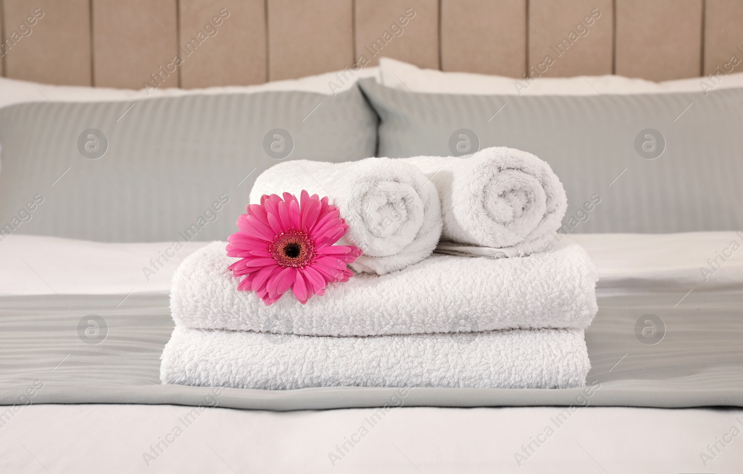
For this image, determine the depth of the white terry towel at (377, 359). Report lengths in cm.
Answer:
56.3
Measure the width of the pink gerbera flower from the image. Report lengths in cm.
Answer:
10.5
how far is the pink gerbera flower at (290, 247) from the white terry towel at (377, 359) in real life
Report lengths in cm.
Answer:
11.6
